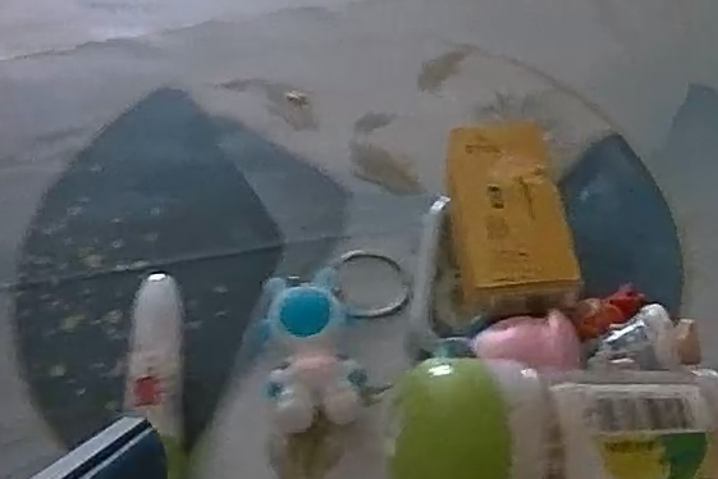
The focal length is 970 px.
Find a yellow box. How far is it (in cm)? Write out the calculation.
Pixel: (506, 222)
Endpoints: (448, 228), (564, 209)
Size in pixels = √((564 − 448)² + (228 − 209)²) = 118 px
Physical size ≈ 3.6 cm
Distance from the camera = focal length × physical size ÷ size in pixels = 970 × 3.6 ÷ 118 = 29.6 cm
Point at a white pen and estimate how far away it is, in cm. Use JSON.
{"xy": [160, 357], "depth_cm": 29.3}
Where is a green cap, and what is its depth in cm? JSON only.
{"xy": [449, 457], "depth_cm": 20.1}
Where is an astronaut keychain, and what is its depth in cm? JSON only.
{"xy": [307, 357], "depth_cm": 29.7}
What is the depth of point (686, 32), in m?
0.45
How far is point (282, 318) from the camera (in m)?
0.30
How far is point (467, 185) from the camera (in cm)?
30.3
